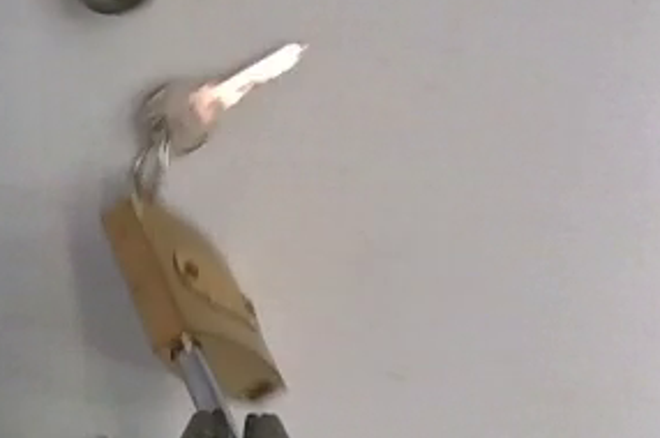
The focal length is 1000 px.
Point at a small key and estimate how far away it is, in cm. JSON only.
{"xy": [185, 104], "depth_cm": 20.1}
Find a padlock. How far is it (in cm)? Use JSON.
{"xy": [192, 307], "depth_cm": 19.1}
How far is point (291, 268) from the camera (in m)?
0.20
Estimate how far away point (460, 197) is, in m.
0.20
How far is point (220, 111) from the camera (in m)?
0.20
